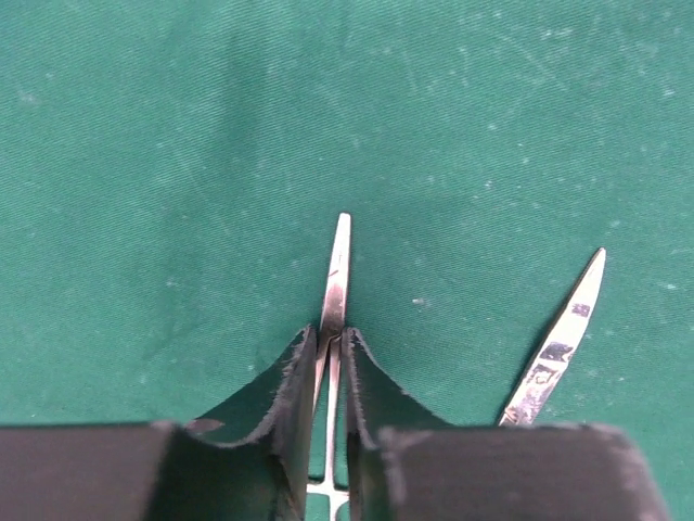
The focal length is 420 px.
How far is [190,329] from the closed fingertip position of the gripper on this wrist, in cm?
5.1

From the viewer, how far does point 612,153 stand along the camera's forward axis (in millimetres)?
121

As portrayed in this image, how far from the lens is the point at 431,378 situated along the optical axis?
0.494ft

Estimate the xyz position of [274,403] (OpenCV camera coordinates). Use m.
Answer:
(-0.016, 0.027, 0.083)

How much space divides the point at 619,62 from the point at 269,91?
0.319 feet

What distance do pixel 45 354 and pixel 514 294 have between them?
17.3 cm

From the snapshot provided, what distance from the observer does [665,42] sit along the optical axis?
0.111 meters

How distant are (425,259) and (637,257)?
0.066m

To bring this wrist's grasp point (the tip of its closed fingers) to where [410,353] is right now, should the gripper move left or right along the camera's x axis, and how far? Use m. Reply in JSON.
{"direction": "right", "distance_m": 0.028}

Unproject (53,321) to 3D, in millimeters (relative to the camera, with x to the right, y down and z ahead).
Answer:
(-111, 21, 154)

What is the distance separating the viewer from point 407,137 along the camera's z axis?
124mm

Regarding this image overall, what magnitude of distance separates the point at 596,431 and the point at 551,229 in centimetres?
10.7

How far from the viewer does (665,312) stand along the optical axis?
0.444ft

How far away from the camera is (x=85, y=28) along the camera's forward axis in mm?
121

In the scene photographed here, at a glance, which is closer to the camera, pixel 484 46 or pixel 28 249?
pixel 484 46

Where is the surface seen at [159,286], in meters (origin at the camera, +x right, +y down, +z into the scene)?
(-0.067, 0.008, 0.146)

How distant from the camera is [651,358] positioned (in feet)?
0.463

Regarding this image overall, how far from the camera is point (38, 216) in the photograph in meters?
0.141

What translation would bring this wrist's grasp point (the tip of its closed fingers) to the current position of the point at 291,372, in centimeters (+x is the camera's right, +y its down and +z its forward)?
(-0.7, 0.1, -4.8)

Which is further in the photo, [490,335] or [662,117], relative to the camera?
[490,335]

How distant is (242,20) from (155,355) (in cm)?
11.7

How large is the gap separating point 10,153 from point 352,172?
111mm

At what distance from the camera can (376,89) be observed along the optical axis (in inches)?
4.73

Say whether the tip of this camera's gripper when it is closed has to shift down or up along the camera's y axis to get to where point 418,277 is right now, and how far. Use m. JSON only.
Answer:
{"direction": "up", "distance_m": 0.020}
